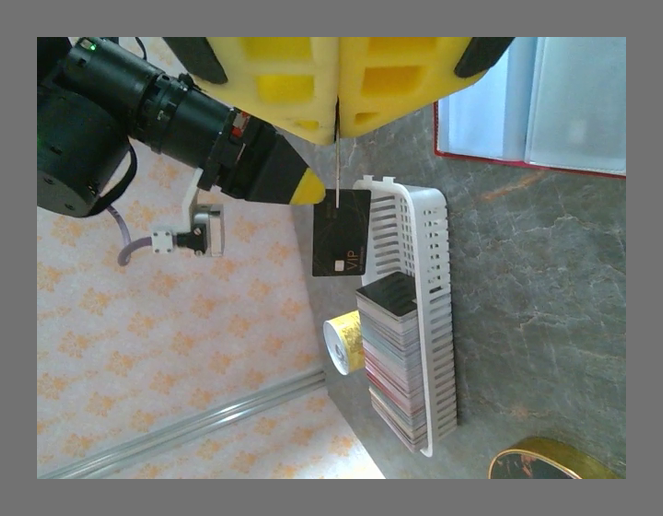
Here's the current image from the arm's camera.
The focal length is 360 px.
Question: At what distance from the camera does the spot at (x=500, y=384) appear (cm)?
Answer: Maybe 29.2 cm.

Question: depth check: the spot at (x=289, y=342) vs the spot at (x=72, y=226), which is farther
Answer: The spot at (x=289, y=342) is further away.

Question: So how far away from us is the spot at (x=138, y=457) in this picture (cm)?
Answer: 75.8 cm.

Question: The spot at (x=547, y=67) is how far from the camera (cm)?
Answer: I'd estimate 18.2 cm.

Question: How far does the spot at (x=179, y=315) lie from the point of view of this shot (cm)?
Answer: Depth: 76.1 cm.

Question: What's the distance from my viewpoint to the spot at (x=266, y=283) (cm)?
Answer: 82.4 cm.

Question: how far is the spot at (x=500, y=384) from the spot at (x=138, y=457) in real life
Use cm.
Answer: They're about 78.9 cm apart.

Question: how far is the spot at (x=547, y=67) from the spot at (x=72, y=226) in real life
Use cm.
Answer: I'd say 75.3 cm.

